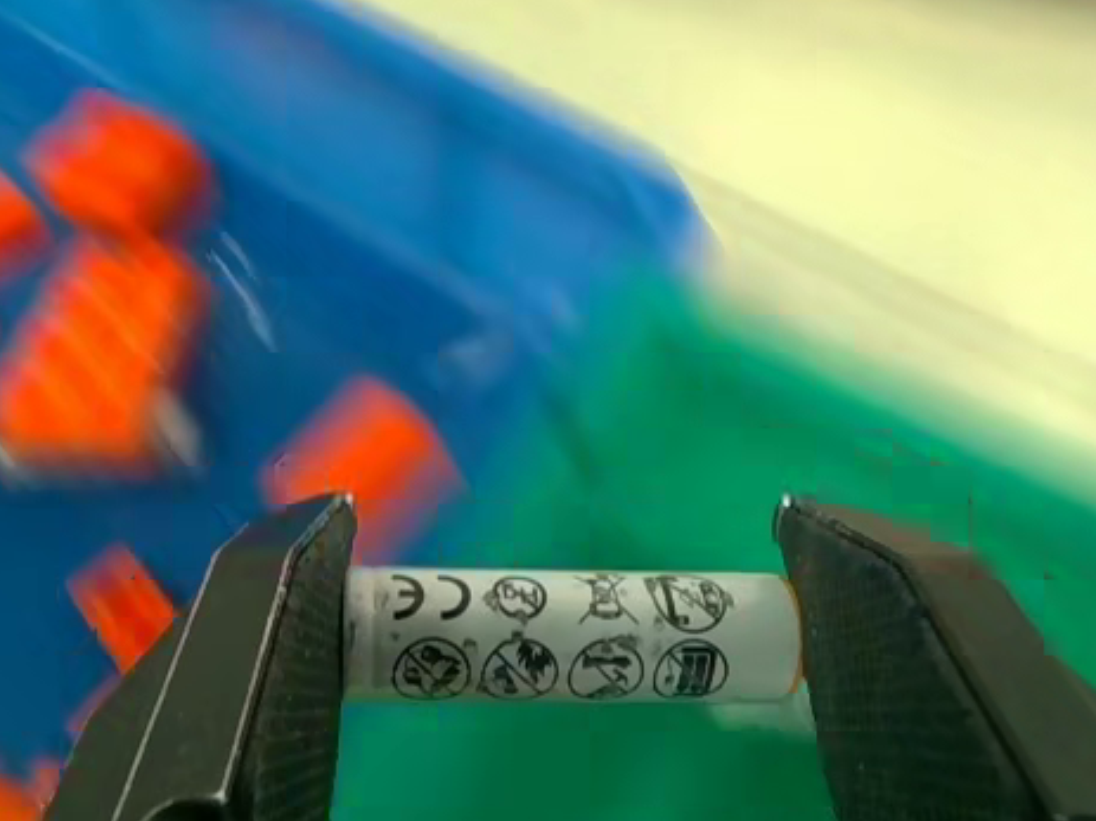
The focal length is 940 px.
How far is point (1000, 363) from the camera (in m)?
0.24
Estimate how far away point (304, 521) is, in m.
0.09
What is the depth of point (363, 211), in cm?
23.4
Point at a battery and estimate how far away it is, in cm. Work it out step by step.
Position in the image: (569, 640)
Edge pixels: (351, 634), (798, 638)
Size in pixels = √((798 - 351)² + (638 - 634)²) = 447 px
True size ≈ 4.6 cm
Depth = focal length × true size / size in pixels = 940 × 4.6 / 447 = 9.7 cm
